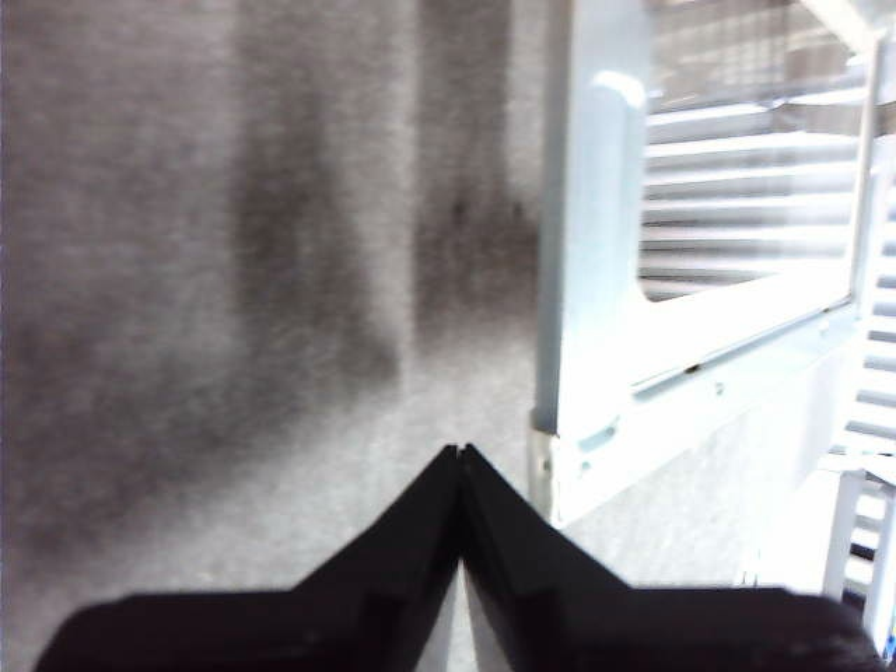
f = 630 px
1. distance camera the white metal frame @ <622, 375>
About 0.135 m.
